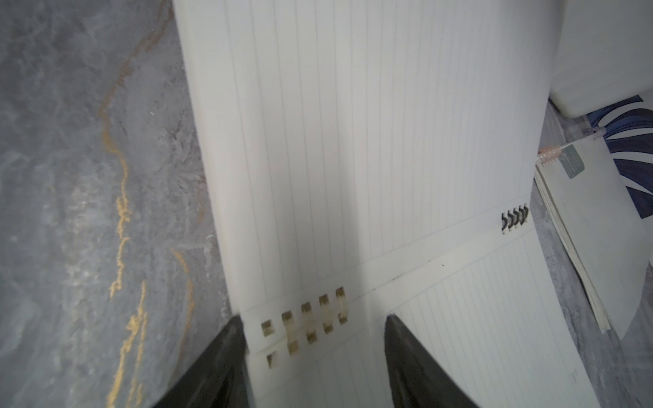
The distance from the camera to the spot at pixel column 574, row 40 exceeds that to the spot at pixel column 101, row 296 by 18.4cm.
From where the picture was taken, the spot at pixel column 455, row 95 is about 13.4cm away.
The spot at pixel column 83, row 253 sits 8.9cm from the camera.
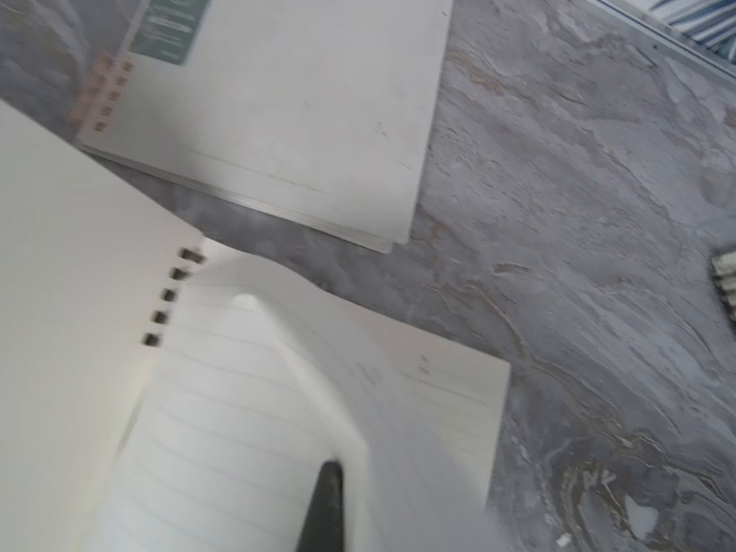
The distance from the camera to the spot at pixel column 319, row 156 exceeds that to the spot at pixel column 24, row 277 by 12.7cm.
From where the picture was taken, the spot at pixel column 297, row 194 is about 23.7cm away.
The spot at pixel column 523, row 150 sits 28.4cm from the camera.
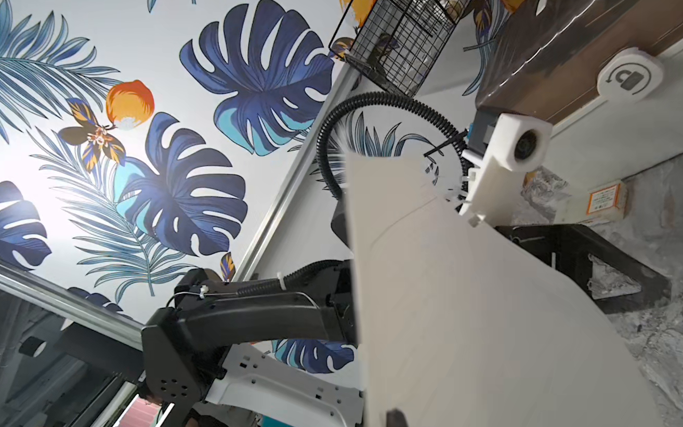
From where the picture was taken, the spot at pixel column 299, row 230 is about 74.2cm away.
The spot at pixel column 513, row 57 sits 41.5cm from the camera.
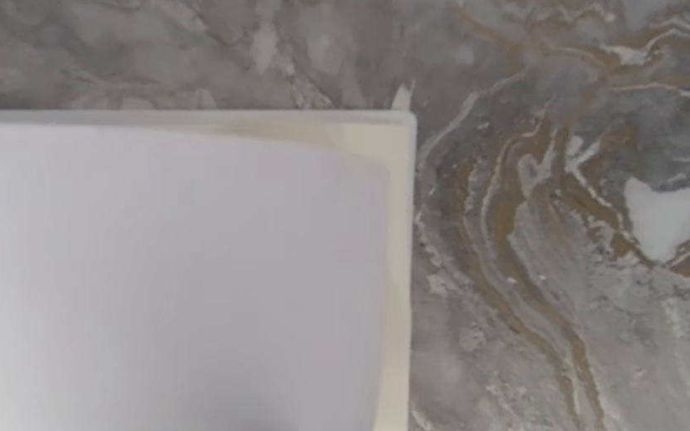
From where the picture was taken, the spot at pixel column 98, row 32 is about 12.0cm away.
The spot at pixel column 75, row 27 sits 11.9cm from the camera.
